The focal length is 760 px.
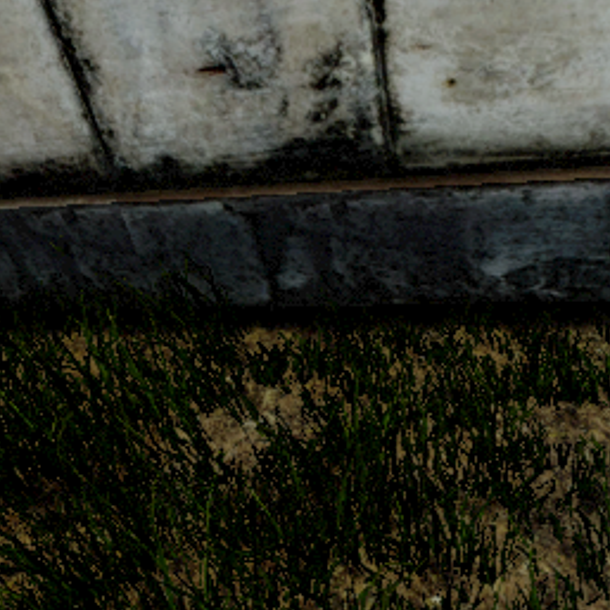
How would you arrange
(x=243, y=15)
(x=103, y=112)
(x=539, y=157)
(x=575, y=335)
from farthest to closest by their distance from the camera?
(x=575, y=335) > (x=103, y=112) > (x=539, y=157) > (x=243, y=15)

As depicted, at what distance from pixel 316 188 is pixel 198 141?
1.74 feet

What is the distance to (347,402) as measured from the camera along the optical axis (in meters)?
3.35

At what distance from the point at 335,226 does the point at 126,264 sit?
41.6 inches

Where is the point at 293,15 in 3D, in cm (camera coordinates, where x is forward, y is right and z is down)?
(269, -4, -106)

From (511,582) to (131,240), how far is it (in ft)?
7.07

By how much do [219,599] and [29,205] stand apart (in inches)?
75.9

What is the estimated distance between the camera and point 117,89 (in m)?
3.03

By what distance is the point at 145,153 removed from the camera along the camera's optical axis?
10.6 ft

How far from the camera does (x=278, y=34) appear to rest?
2.75 meters

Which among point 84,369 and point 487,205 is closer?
point 487,205

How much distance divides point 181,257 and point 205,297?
0.22 m

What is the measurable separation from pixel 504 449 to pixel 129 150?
1949 millimetres

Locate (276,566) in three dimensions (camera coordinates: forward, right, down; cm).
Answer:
(265, -9, 88)

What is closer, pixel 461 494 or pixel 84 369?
pixel 461 494

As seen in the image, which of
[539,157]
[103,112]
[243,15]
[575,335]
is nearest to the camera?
[243,15]

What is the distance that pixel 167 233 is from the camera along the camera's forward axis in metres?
3.47

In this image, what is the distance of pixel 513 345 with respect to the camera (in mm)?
3420

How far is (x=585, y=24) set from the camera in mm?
2528

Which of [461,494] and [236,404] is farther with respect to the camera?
[236,404]

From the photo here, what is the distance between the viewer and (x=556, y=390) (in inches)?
122

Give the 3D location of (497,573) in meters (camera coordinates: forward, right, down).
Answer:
(2.66, 0.67, 0.92)

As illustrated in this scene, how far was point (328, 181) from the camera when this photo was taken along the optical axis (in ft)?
10.4
